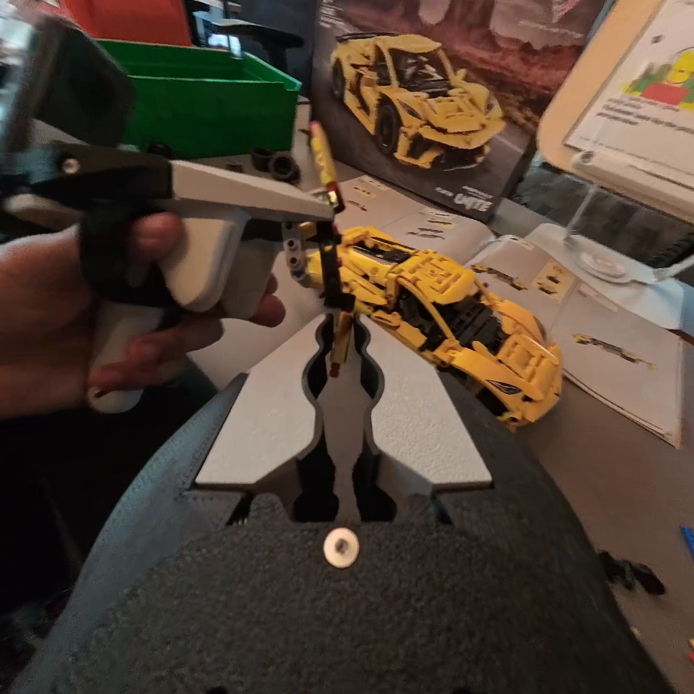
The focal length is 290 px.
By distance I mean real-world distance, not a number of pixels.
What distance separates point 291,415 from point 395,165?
561 mm

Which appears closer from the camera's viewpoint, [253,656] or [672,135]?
[253,656]

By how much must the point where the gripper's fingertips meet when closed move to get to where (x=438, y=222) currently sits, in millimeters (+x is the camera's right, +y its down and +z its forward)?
(141, -174, 292)

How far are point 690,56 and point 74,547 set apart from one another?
0.634 meters

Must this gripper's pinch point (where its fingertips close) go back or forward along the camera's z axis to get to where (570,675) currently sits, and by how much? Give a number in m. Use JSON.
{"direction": "back", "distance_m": 0.115}

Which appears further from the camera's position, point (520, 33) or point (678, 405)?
point (520, 33)

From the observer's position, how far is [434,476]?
0.065 meters

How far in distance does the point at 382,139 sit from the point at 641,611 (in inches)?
24.60

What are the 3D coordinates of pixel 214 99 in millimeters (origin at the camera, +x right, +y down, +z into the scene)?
(-199, -372, 437)

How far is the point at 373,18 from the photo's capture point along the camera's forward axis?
0.422 m

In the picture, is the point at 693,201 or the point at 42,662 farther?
the point at 693,201

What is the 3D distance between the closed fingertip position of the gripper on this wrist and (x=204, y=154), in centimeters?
51.1

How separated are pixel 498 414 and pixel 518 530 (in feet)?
0.731

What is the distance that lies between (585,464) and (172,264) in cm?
32.4

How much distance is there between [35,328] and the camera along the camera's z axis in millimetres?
130

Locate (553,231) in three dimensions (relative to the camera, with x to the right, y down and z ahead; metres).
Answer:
(0.361, -0.203, 0.510)

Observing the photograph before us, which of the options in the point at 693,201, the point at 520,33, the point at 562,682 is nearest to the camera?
the point at 562,682

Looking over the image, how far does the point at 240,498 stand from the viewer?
61mm

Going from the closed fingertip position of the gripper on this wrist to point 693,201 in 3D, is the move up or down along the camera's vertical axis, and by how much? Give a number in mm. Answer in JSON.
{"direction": "up", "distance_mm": 131}

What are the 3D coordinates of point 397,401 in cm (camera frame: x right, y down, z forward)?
(1.5, 1.6, 8.5)

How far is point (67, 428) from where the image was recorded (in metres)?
0.173

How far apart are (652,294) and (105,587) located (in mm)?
624

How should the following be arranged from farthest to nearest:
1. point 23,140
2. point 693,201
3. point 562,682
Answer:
point 693,201 → point 23,140 → point 562,682

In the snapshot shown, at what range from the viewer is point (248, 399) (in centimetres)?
8.5

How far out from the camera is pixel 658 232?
7.846ft

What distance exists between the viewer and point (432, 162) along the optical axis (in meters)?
0.481

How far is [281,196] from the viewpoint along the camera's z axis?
11.9cm
